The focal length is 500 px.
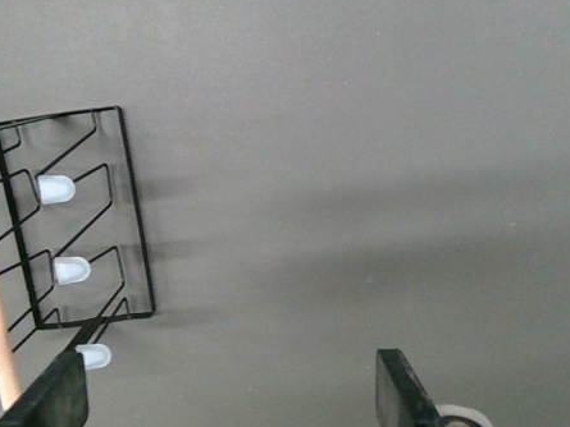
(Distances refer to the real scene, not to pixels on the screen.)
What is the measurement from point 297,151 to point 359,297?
170 mm

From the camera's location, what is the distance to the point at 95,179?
1.631 feet

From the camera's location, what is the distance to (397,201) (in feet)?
1.67

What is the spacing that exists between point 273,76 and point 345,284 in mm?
228

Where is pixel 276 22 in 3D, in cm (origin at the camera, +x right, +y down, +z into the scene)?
(-0.9, -18.1, 46.1)

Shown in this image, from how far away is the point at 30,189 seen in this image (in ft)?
1.64

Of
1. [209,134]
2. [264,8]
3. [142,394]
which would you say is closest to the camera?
[264,8]

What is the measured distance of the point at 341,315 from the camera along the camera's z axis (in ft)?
1.78

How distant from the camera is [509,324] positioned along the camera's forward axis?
0.55 metres

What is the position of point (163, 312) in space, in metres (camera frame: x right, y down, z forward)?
(-0.132, 0.107, 0.537)

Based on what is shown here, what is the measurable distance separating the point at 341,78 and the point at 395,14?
7.6 cm

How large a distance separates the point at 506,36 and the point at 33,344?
58.6cm

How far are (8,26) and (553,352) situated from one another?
65.8 centimetres

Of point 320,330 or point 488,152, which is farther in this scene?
point 320,330

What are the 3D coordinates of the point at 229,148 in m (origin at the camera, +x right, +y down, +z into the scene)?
(-0.055, -0.065, 0.492)

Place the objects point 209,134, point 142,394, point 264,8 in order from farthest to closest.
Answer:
point 142,394 → point 209,134 → point 264,8

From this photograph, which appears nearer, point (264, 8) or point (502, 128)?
point (264, 8)

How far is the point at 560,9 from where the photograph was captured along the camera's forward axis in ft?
1.52

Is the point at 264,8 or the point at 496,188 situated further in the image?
the point at 496,188

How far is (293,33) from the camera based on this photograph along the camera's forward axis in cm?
46.4

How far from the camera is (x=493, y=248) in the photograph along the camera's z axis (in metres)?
0.53

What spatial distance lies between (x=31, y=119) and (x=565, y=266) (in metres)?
0.56

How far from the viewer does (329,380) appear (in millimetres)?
562
